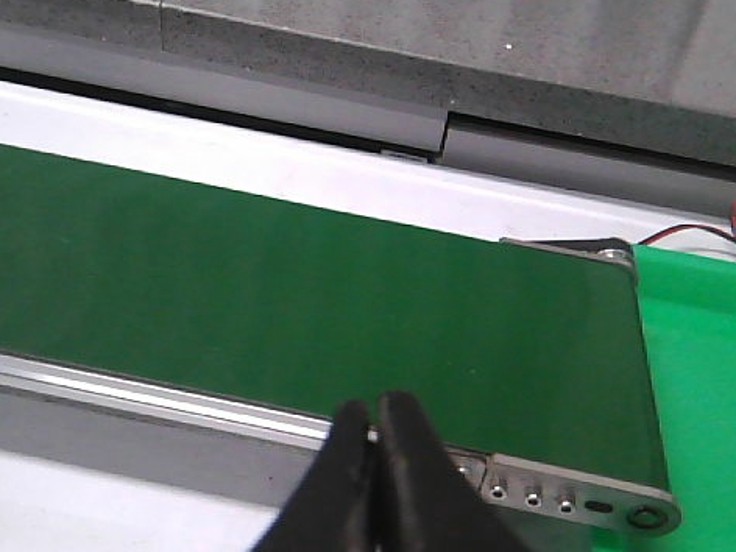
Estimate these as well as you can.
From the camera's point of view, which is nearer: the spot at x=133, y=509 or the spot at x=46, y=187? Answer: spot at x=133, y=509
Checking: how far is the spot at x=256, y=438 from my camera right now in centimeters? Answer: 33.8
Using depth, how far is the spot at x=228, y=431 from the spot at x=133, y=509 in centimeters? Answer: 7.0
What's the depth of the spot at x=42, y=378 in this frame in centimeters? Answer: 33.7
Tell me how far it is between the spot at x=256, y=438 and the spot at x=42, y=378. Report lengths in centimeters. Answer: 9.6
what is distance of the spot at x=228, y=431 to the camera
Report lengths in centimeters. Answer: 33.8
